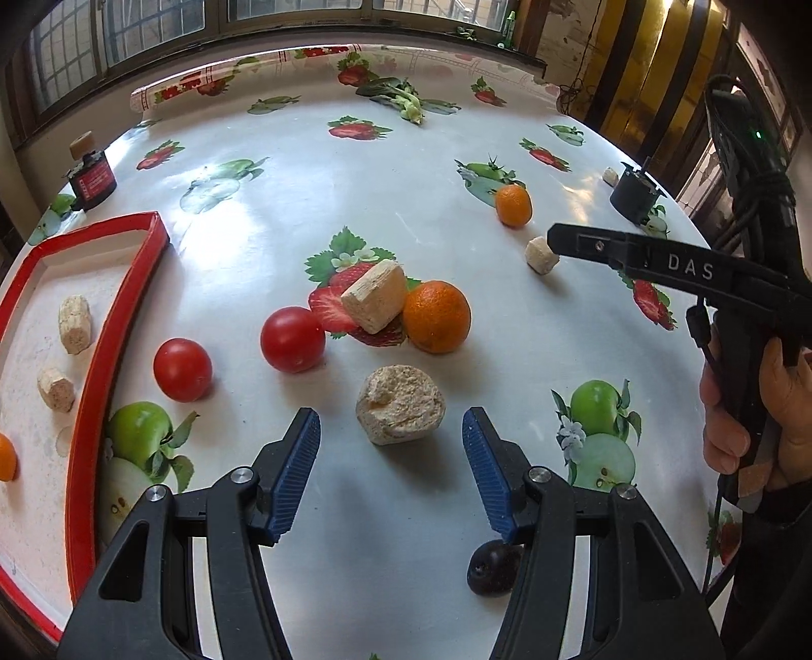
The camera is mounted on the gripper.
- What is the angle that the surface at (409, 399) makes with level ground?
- 3 deg
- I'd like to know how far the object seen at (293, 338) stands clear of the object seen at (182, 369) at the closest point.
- 1.1 inches
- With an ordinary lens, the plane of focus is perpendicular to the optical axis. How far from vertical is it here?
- 57 deg
